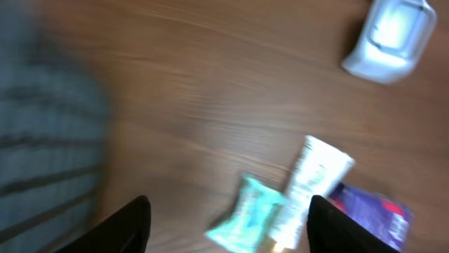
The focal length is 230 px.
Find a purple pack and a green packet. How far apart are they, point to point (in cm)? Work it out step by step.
Purple pack: at (381, 214), depth ≈ 36.1 cm
Green packet: at (237, 234), depth ≈ 36.4 cm
Offset in the image plane ≈ 23.2 cm
Depth offset = 36.4 - 36.1 = 0.3 cm
Straight-line distance = √(offset in the image plane² + depth offset²) = √(23.2² + 0.3²) = 23.2 cm
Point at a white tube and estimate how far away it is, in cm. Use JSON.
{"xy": [323, 164], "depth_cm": 39.4}
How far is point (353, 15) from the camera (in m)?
0.46
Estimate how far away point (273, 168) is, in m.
0.41
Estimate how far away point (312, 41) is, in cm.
44.3
